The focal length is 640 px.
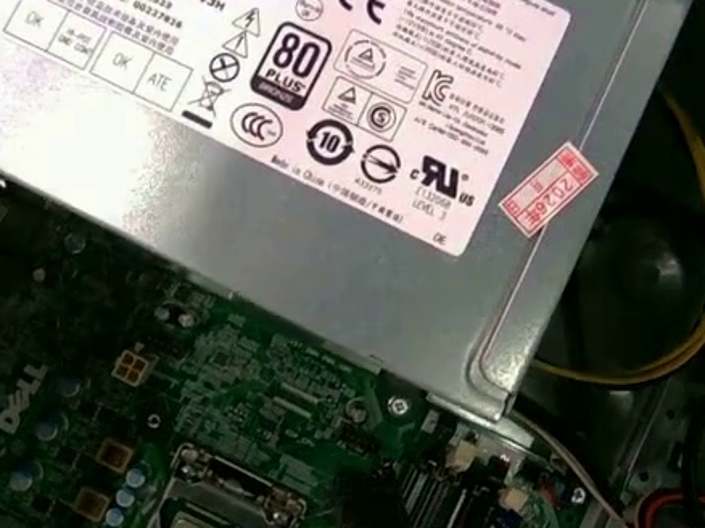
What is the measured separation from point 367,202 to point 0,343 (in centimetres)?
18.8

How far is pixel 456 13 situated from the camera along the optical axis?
9.7 centimetres

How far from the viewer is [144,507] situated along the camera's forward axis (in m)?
0.221

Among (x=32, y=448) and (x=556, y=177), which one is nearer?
(x=556, y=177)

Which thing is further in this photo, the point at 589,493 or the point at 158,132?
the point at 589,493

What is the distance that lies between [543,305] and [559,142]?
0.082 ft

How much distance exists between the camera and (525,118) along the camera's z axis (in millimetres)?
97

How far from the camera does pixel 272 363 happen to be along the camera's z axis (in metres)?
0.233

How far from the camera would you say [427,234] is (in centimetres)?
9.5

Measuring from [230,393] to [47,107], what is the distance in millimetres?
155

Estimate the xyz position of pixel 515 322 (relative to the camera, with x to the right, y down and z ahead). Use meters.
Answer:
(0.024, 0.009, 0.095)

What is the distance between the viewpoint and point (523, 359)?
95 millimetres

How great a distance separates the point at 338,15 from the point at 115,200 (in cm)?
4.4

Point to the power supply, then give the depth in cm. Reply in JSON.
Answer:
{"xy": [301, 63], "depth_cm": 9.5}

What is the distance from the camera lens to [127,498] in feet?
0.717

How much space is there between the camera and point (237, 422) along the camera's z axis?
0.230 m

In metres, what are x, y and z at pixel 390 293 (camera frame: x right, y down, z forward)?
(0.006, 0.004, 0.094)
